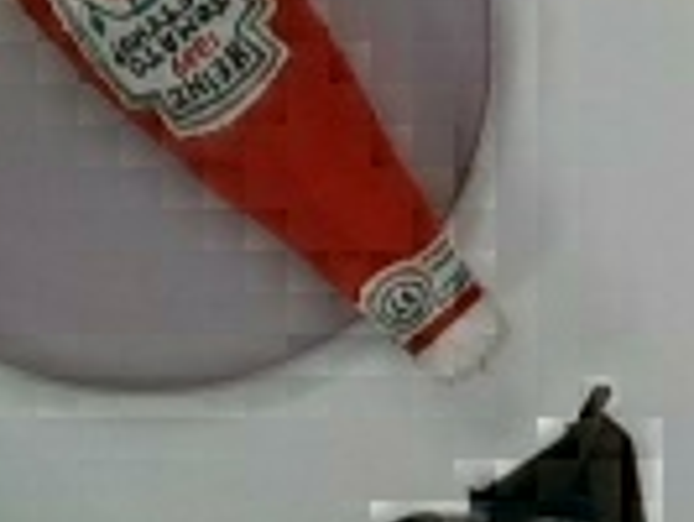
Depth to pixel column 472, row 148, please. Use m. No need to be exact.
~0.55 meters.
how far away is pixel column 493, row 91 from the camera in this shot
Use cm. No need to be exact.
~55 centimeters.
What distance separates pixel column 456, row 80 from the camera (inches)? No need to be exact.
~22 inches.
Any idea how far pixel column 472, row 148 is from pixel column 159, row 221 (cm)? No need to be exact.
~11 centimeters.
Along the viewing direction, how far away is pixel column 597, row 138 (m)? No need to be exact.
~0.55 meters.
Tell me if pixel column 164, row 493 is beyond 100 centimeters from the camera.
No.
